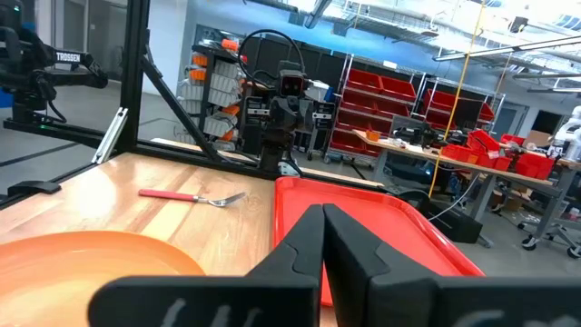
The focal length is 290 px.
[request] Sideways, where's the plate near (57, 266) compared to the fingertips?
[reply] Left 262 millimetres.
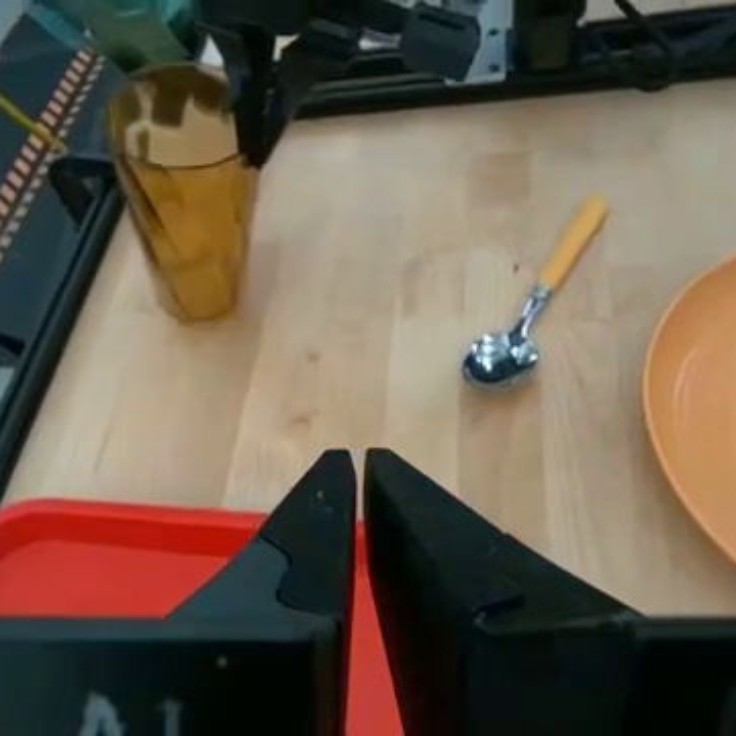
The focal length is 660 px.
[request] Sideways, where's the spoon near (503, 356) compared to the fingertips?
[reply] Right 115 millimetres.
